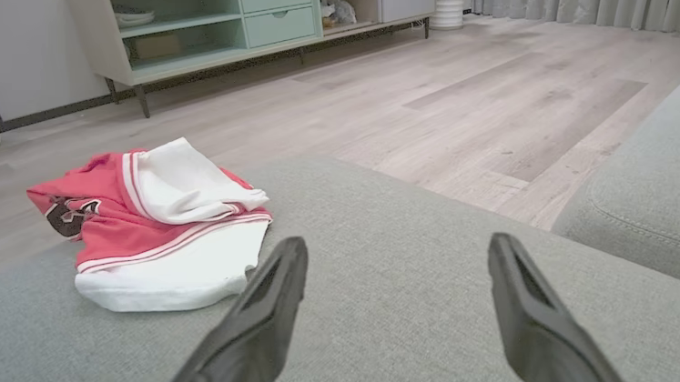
Ranking the low TV cabinet at column 253, row 18 and the garment at column 159, row 232 by depth, the farther comes out as the low TV cabinet.
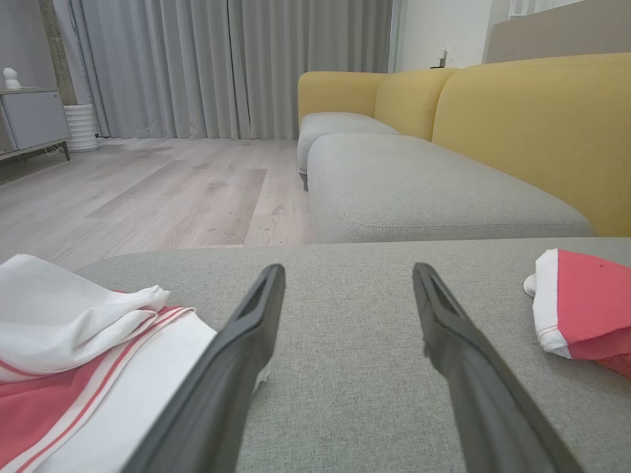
Ranking pixel column 278, row 112 and pixel column 451, row 111 by depth, the farther comes out as pixel column 278, row 112.
